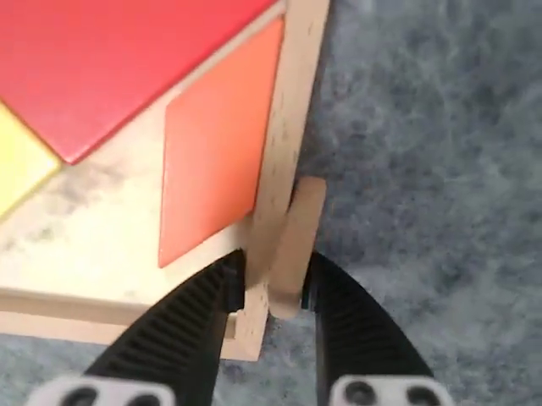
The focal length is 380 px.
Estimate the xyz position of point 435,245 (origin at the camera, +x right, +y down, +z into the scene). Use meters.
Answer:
(0.049, 0.013, 0.119)

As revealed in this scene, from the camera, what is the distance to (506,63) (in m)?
0.097

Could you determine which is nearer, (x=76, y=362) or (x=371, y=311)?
(x=371, y=311)

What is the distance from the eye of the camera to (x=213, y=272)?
0.110 m

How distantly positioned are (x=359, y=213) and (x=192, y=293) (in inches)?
2.11

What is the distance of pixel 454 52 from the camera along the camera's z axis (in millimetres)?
96

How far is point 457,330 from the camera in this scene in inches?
5.18

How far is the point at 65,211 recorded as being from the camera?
11.4 cm

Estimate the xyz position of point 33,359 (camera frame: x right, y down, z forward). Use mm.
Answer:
(-91, 58, 141)

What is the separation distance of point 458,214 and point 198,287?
0.079 metres

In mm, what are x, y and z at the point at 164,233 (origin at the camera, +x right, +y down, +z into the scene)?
(-34, 9, 115)

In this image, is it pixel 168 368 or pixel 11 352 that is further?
pixel 11 352

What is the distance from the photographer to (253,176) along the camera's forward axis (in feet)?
0.351

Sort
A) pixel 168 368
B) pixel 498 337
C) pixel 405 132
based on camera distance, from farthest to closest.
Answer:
pixel 498 337, pixel 405 132, pixel 168 368

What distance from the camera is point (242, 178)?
107 millimetres

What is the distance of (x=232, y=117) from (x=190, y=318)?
0.172ft

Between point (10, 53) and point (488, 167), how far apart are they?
125mm

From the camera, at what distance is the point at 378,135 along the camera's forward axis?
4.14 inches

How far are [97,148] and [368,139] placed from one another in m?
0.075

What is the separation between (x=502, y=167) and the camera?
0.354ft

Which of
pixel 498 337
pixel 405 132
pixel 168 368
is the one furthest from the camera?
pixel 498 337

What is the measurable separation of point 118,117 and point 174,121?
1.4cm

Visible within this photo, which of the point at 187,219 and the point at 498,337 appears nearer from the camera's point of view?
the point at 187,219
